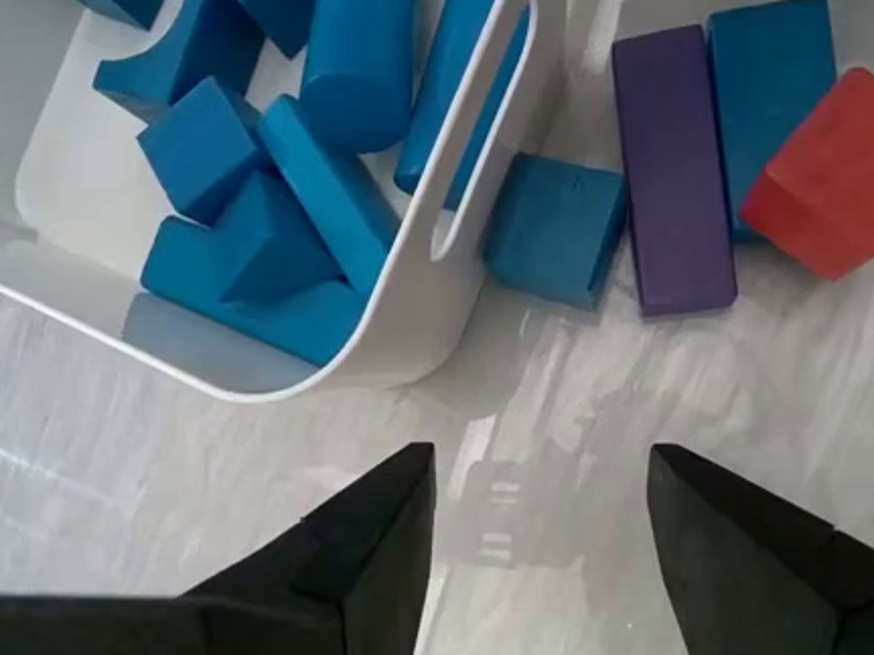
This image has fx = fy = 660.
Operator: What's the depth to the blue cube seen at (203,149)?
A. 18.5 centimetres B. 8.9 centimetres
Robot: A. 18.5 centimetres
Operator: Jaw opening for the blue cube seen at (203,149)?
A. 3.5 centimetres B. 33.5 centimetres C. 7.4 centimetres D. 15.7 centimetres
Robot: A. 3.5 centimetres
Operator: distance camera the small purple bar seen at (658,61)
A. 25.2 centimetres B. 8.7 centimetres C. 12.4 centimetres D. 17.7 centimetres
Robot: D. 17.7 centimetres
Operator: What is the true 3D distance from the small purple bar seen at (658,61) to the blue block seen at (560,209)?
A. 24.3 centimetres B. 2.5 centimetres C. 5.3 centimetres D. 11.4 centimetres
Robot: C. 5.3 centimetres
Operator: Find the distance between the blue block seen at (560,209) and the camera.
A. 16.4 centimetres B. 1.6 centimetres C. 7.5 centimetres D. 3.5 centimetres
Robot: A. 16.4 centimetres
